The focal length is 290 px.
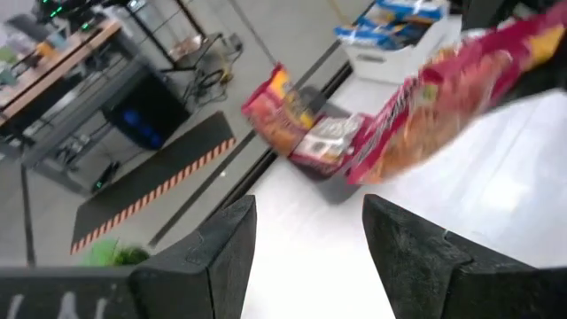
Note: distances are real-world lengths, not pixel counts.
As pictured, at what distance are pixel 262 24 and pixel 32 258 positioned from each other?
114.47 inches

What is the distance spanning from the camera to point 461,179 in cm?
39.9

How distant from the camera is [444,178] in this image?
0.41 metres

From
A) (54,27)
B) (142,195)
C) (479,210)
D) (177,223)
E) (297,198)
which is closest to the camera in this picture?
(479,210)

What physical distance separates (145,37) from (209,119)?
1289mm

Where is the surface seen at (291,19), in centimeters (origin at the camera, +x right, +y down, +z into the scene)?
(6.4, -139.9, 281.4)

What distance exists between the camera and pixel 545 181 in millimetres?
355

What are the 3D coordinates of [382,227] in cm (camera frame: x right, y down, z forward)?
(3.0, 2.0, 9.0)

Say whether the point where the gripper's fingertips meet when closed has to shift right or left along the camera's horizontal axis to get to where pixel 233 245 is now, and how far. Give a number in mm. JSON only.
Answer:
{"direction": "left", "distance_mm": 24}

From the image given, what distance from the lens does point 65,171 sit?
8.039 ft

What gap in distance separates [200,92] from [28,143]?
1.38 m

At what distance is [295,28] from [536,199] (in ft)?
8.79

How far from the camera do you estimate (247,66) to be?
264.0 centimetres

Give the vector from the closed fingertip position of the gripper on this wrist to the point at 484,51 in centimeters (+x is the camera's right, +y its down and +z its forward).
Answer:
(10.5, -8.3, 5.5)

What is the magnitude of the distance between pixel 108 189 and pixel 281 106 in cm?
239.0

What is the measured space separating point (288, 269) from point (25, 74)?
2798 millimetres

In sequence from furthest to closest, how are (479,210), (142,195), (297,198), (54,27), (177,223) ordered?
(54,27)
(142,195)
(177,223)
(297,198)
(479,210)

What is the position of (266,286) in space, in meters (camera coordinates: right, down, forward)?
(-0.028, 0.182, 0.419)

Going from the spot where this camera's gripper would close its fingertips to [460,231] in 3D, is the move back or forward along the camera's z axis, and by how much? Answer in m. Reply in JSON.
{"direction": "forward", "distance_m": 0.250}

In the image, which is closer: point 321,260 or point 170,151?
point 321,260

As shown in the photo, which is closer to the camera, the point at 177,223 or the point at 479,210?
the point at 479,210

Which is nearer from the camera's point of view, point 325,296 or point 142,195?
point 325,296

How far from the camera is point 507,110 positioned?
1.419ft

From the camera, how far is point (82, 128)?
2470mm

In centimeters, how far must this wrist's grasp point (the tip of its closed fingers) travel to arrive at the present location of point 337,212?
34.9

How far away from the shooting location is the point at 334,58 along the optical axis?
7.070 ft

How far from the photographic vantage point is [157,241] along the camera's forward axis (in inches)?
69.68
